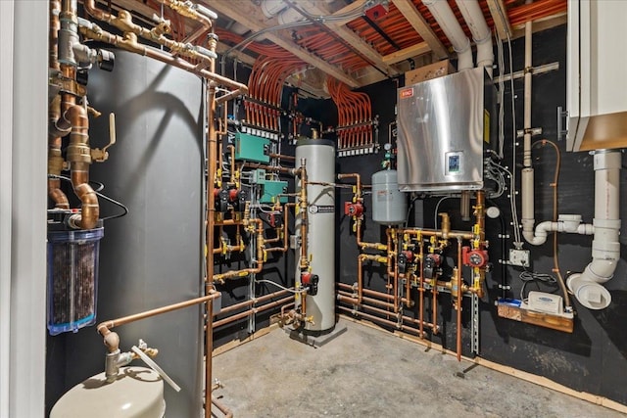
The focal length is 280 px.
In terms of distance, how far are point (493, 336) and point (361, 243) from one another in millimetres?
1402

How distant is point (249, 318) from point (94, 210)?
86.7 inches

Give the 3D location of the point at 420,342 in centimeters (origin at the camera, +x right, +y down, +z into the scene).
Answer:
(103, 128, 269)

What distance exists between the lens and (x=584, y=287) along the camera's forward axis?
6.20 feet

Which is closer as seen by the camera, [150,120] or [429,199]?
[150,120]

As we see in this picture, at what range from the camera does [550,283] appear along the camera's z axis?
7.00 ft

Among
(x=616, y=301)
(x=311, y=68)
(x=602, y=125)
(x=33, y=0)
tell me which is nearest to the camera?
(x=33, y=0)

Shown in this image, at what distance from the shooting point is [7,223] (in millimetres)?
335

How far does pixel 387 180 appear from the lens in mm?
2646

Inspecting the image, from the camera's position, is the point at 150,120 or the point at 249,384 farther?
the point at 249,384

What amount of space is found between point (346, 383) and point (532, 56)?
291 centimetres

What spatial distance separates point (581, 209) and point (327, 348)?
2.29 metres

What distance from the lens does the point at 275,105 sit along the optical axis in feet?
9.84

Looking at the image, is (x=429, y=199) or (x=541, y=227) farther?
(x=429, y=199)

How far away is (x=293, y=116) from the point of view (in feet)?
10.6

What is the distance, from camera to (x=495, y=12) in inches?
77.8

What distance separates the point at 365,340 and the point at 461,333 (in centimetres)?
87

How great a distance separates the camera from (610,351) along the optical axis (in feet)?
6.32

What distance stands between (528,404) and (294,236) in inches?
89.2

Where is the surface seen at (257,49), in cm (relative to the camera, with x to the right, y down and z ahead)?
(-51, -146, 255)

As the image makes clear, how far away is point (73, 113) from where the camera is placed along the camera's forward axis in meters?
0.89

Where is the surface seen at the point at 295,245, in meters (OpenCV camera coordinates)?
(-0.19, 0.38, 2.94)

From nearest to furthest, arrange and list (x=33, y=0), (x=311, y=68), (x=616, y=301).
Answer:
(x=33, y=0)
(x=616, y=301)
(x=311, y=68)
